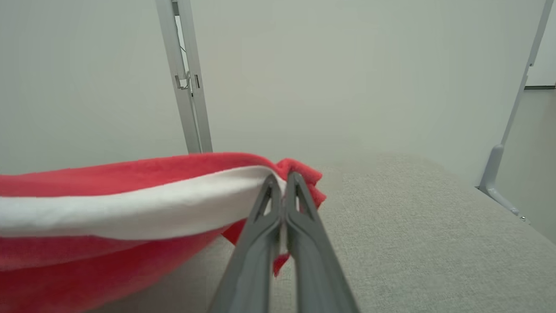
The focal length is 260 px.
the spot at column 59, row 64 vs the spot at column 151, row 229 depth delta: 56.1 cm
the spot at column 321, row 153 or the spot at column 373, row 170 farther away: the spot at column 321, row 153
the spot at column 359, row 116 z distance from camera: 80.8 cm
the spot at column 365, row 43 compared to the spot at column 432, row 286, nearer: the spot at column 432, row 286
d(the spot at column 373, row 170, the spot at column 432, row 286): 24.3 cm
